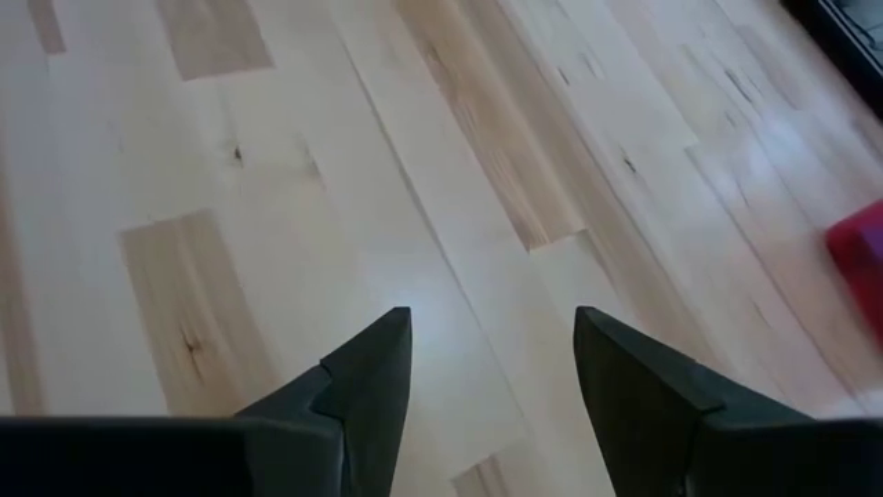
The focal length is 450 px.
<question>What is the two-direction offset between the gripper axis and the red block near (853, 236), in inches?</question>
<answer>It's 10.3 in to the right and 1.6 in down in the gripper's frame.</answer>
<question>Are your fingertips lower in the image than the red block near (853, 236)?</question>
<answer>Yes.</answer>
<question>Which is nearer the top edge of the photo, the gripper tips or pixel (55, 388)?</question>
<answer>The gripper tips are closer to the top edge than pixel (55, 388).</answer>
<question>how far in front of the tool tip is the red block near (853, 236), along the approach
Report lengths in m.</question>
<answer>0.189 m forward.</answer>
